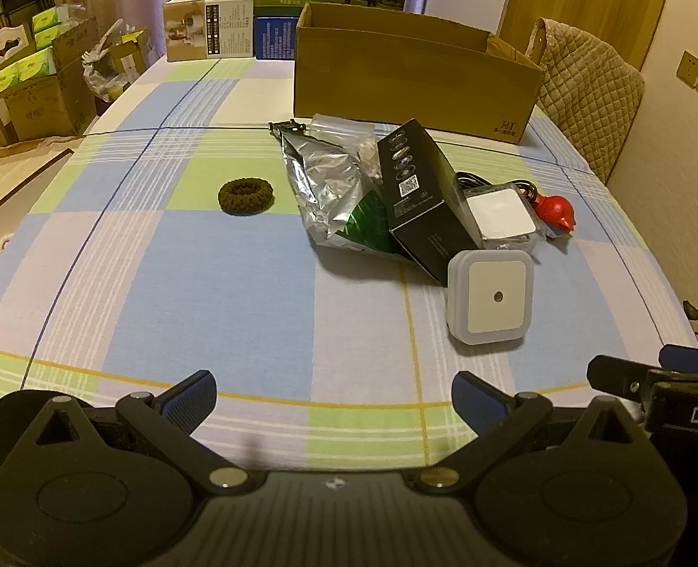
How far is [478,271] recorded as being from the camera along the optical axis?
23.2 cm

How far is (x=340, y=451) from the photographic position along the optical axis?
199 millimetres

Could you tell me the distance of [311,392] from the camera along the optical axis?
220 millimetres

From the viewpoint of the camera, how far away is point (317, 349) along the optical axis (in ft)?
0.79

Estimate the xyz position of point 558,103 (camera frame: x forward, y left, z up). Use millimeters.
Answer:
(738, -548, 465)

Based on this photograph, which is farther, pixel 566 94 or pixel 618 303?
pixel 566 94

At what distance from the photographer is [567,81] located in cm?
69.5

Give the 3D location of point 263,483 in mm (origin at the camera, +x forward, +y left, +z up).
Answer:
(57, 15, -37)

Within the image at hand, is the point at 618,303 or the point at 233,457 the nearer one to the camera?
the point at 233,457

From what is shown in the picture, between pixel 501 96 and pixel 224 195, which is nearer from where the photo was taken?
pixel 224 195

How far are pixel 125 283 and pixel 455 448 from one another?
0.27 m

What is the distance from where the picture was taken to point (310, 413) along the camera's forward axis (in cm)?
21.1

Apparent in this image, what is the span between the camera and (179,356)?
0.728 feet

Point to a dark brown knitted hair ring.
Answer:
(245, 196)

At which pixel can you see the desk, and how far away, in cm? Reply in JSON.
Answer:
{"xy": [199, 280], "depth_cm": 26.3}

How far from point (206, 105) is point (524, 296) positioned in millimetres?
476

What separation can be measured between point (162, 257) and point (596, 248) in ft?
1.50

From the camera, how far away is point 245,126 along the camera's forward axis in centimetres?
41.8

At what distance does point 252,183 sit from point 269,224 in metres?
0.05
